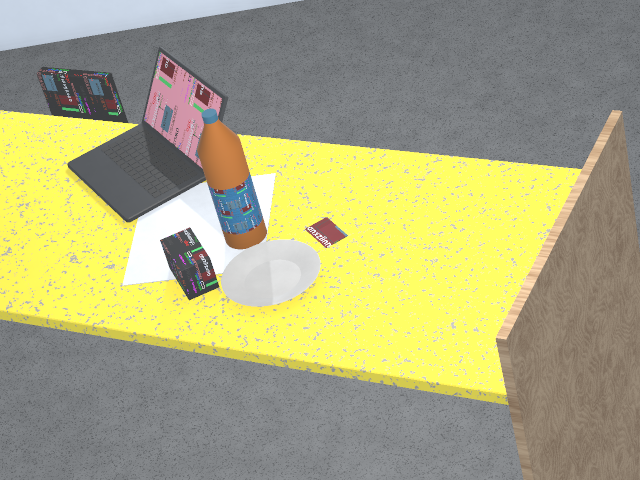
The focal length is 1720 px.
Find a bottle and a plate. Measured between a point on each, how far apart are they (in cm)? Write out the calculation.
Bottle: pixel (230, 183), depth ~ 339.5 cm
Plate: pixel (270, 273), depth ~ 341.2 cm
Offset across the image ~ 19.5 cm
Depth offset = 341.2 - 339.5 = 1.7 cm
Straight-line distance = sqrt(offset across the image**2 + depth offset**2) = sqrt(19.5**2 + 1.7**2) = 19.6 cm
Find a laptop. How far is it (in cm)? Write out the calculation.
Pixel: (154, 145)
Edge pixels: (110, 205), (207, 82)
Size in the image = sqrt((207 - 110)**2 + (205 - 82)**2) = 157 px
Physical size ~ 33.9 cm
Distance from the camera = focal length * physical size / size in the image = 1720 * 33.9 / 157 = 371.4 cm
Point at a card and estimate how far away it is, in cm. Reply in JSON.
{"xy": [326, 232], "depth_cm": 348.4}
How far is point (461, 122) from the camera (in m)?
5.087
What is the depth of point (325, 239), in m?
3.467
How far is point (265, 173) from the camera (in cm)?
369.0
